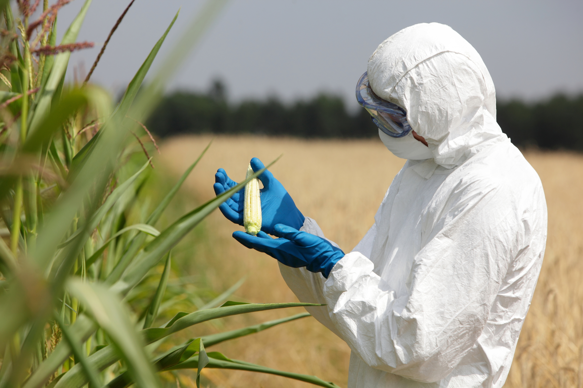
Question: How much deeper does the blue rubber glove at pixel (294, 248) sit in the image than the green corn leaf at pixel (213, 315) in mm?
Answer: The blue rubber glove at pixel (294, 248) is 218mm farther back.

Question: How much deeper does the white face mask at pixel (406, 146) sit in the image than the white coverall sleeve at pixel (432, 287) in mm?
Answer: The white face mask at pixel (406, 146) is 176mm farther back.

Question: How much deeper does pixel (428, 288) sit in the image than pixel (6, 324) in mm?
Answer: Pixel (428, 288) is 318mm farther back.

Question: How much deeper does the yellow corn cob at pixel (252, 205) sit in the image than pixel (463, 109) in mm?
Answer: The yellow corn cob at pixel (252, 205) is 197mm farther back.

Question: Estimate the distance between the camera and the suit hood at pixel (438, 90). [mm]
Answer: Roughly 895mm.

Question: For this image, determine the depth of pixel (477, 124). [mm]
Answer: The depth is 931mm.

